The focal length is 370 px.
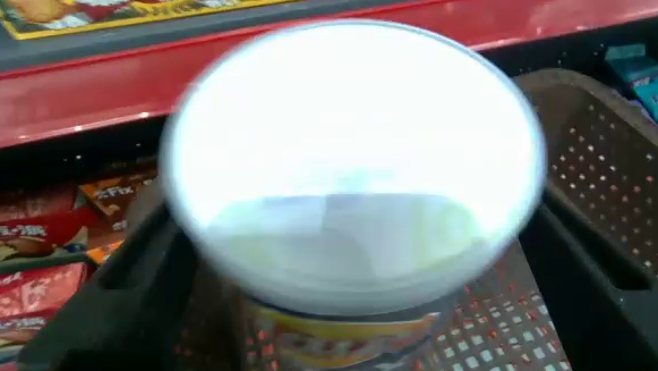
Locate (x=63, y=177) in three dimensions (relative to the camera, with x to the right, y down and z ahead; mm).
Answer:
(-353, -11, 501)

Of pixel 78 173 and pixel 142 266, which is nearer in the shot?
pixel 142 266

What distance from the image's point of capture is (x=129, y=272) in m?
0.082

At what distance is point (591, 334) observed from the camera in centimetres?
7.8

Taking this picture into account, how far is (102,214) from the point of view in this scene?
494 millimetres

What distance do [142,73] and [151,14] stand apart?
0.116 ft

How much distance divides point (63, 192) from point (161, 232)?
0.518 meters

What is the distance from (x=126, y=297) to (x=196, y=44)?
0.184 m

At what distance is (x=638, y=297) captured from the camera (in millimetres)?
72

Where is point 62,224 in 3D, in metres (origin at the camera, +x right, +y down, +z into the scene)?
(-0.354, 0.051, 0.501)

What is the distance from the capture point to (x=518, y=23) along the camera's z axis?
0.844 feet

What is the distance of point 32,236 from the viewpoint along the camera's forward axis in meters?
0.503

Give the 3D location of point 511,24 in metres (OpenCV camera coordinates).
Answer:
(0.128, -0.113, 0.257)

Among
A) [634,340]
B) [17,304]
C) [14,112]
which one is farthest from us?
[17,304]

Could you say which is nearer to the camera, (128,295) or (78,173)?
(128,295)

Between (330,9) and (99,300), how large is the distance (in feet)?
0.676

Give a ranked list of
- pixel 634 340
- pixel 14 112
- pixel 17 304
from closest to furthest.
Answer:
pixel 634 340 → pixel 14 112 → pixel 17 304

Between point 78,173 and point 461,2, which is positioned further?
point 78,173

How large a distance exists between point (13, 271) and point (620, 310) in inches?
23.15

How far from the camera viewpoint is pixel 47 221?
0.494 meters

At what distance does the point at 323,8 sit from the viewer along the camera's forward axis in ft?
0.741

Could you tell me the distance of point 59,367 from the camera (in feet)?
0.201

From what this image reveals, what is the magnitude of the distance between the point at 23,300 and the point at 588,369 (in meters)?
0.554
